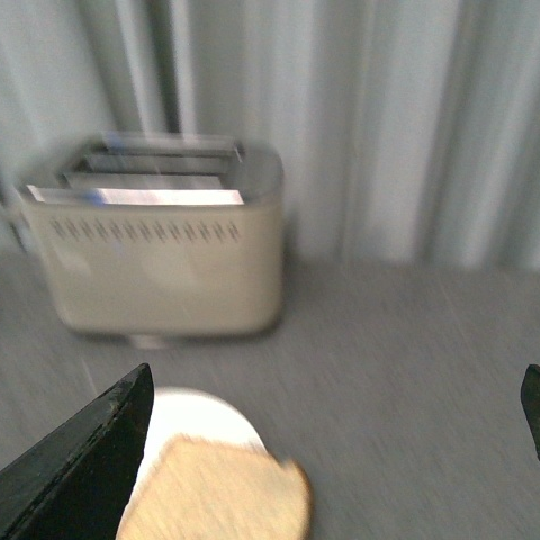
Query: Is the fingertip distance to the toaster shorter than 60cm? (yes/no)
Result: Yes.
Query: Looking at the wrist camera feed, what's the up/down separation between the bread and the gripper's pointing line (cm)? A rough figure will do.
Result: 24cm down.
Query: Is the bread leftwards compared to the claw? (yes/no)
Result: Yes.
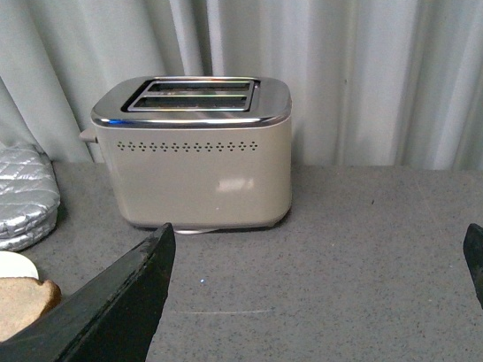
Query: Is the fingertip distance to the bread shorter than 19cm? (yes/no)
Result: No.
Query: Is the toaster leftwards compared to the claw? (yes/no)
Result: Yes.
